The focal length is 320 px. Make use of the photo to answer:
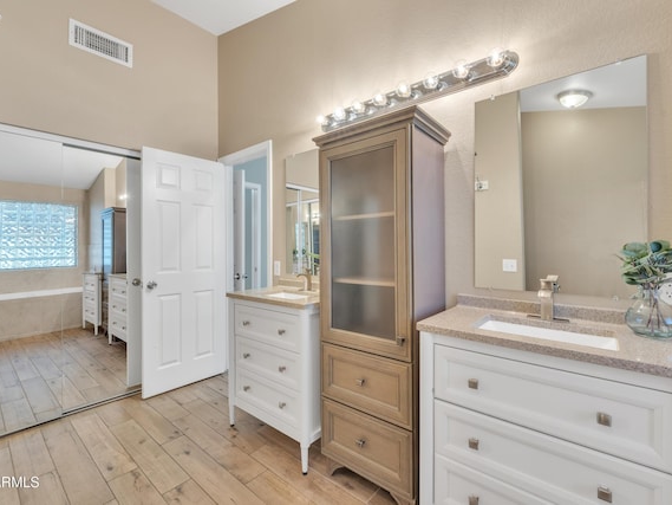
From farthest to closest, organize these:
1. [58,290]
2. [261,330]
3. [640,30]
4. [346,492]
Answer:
[58,290], [261,330], [346,492], [640,30]

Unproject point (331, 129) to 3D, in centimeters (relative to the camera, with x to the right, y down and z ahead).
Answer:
(-3, -88, 231)

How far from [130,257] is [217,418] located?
154 centimetres

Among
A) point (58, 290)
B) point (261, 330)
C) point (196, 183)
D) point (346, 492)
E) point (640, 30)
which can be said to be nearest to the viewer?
point (640, 30)

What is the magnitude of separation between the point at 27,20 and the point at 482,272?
11.1 ft

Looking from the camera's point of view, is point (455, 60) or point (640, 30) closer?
point (640, 30)

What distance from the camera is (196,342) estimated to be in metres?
2.96

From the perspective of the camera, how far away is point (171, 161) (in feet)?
9.17

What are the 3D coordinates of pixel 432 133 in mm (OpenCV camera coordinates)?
(490, -603, 1637)

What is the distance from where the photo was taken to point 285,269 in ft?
8.92

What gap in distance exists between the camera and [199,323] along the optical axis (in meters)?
2.98

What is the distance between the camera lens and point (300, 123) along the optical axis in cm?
258

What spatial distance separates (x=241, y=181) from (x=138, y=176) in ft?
3.05

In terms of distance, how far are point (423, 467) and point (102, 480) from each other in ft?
5.51

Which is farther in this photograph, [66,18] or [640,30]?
[66,18]

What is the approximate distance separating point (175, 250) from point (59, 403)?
1.40 m

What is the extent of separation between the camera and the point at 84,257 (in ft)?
8.36

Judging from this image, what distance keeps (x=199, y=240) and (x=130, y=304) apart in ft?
2.58

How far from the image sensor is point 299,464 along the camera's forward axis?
187 cm

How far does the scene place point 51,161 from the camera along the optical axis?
2.37 m

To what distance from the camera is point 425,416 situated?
136cm

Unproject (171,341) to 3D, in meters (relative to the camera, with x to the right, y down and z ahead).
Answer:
(-1.43, 0.77, 2.79)

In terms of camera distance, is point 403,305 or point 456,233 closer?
point 403,305
